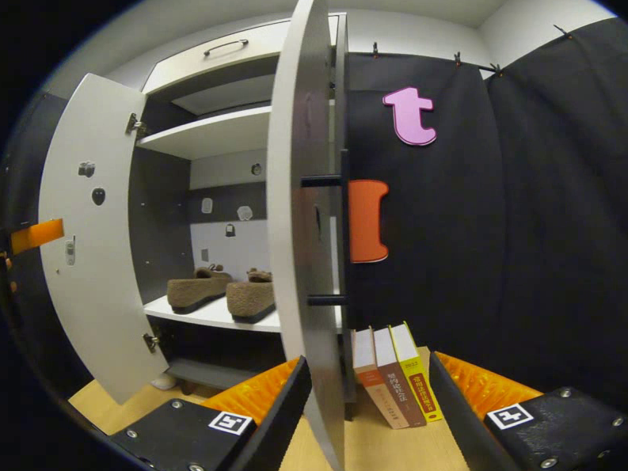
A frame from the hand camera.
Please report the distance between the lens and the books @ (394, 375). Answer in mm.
It's about 404 millimeters away.
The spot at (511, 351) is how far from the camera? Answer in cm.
Close to 75.2 centimeters.
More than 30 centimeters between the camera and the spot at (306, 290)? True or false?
False
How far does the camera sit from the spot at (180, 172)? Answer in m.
0.741 meters from the camera.
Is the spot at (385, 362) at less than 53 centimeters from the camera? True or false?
True
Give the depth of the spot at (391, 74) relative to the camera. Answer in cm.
83.1 centimeters.
